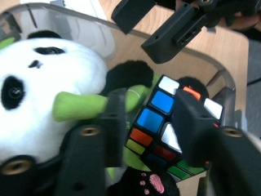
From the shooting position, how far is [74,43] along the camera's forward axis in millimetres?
188

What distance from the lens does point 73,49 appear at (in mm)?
176

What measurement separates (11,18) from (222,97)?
0.221 meters

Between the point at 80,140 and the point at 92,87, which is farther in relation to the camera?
the point at 92,87

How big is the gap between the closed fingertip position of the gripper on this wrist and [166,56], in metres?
0.040

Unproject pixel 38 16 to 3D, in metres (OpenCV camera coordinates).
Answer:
(-0.102, -0.090, 0.197)

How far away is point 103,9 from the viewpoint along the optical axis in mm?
420

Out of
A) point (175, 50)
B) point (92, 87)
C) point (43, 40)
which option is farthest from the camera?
point (43, 40)

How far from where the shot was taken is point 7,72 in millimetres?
143

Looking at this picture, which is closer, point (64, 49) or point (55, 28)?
point (64, 49)

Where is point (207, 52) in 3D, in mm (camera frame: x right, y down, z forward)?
(164, -98, 373)

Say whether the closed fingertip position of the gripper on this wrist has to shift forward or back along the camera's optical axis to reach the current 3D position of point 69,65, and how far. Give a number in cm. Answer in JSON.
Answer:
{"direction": "forward", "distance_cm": 3.9}

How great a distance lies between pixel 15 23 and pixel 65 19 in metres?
0.050

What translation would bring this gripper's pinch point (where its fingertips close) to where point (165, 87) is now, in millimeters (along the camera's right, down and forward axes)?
(13, -15, 12)

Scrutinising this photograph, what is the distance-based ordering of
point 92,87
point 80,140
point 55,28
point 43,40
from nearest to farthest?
1. point 80,140
2. point 92,87
3. point 43,40
4. point 55,28

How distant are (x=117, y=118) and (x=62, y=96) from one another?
0.175 feet

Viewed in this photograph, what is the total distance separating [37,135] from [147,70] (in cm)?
11.4

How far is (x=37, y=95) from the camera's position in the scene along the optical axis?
13.5cm

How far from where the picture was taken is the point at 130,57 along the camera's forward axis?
19.5 cm

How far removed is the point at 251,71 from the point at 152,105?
1.327 meters

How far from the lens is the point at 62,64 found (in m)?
0.150

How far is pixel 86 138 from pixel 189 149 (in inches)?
1.68

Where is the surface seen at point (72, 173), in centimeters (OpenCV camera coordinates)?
(-1.6, 2.1, 4.9)

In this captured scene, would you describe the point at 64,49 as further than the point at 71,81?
Yes

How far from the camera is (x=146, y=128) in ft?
0.335

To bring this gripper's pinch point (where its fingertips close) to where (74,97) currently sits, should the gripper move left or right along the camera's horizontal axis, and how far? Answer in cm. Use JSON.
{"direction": "left", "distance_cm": 4.8}

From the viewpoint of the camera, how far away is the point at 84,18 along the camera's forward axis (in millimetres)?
192
